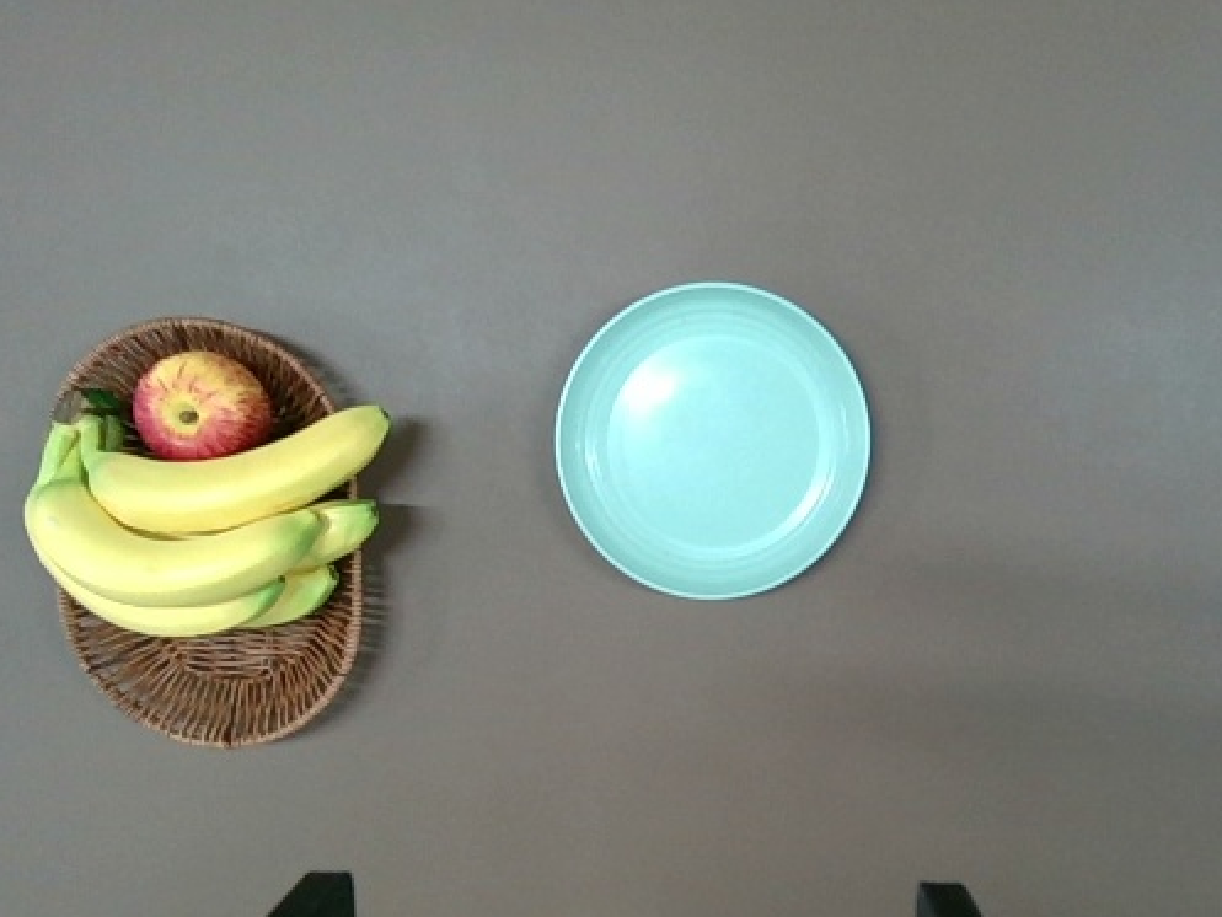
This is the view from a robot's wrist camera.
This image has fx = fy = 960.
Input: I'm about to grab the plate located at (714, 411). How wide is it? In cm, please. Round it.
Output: 20 cm
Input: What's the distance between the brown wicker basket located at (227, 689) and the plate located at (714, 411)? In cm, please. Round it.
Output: 38 cm
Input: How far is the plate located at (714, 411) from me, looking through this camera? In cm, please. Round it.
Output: 62 cm
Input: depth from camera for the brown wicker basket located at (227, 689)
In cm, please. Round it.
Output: 65 cm
